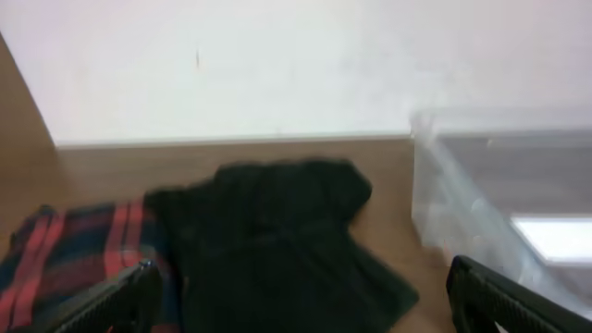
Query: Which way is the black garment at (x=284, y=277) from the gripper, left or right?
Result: left
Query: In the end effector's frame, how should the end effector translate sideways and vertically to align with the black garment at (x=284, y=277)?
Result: left 1 centimetre, then down 13 centimetres
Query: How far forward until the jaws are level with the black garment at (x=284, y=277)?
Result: 12 centimetres
